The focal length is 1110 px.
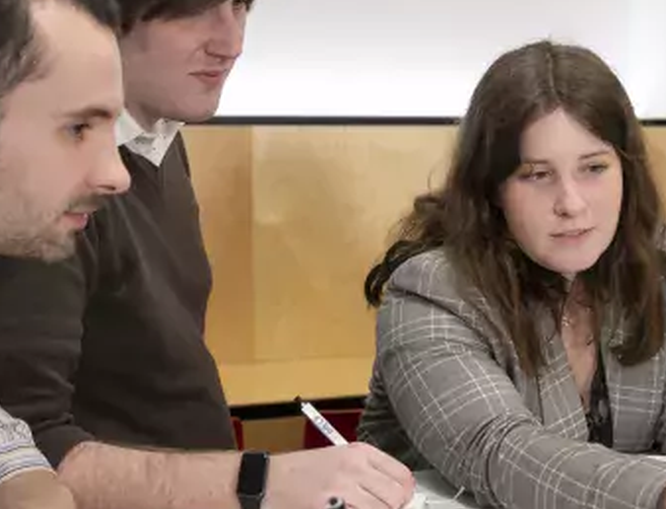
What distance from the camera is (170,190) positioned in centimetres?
171

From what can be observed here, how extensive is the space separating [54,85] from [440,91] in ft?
8.93

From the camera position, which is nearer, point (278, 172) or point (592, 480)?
point (592, 480)

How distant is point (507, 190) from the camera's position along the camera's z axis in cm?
151

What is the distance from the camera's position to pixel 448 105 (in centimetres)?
352

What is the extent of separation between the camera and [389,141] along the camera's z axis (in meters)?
3.12

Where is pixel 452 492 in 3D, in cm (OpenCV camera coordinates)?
(14, 29, 134)

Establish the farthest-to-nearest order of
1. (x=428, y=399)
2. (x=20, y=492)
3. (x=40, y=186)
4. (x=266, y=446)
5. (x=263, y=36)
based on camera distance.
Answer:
(x=263, y=36) → (x=266, y=446) → (x=428, y=399) → (x=20, y=492) → (x=40, y=186)

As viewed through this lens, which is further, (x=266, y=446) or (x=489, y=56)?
(x=489, y=56)

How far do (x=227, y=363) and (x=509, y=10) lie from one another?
1451 mm

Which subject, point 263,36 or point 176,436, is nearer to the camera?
point 176,436

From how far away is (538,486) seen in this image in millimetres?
1176

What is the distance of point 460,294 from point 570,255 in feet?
0.51

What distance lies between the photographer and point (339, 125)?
10.1ft

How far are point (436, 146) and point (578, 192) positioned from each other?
1.72 m

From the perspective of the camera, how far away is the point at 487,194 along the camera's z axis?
153cm

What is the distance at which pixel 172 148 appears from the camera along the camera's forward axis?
6.02ft

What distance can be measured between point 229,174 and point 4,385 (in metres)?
1.82

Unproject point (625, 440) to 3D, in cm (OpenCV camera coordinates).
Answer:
(39, 25, 148)

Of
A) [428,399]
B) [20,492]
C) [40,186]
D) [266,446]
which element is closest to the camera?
[40,186]

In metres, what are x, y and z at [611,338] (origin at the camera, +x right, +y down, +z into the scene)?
(0.38, 0.11, 1.49)

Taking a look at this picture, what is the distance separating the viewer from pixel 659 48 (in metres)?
3.54

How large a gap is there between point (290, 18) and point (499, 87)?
1.92 m
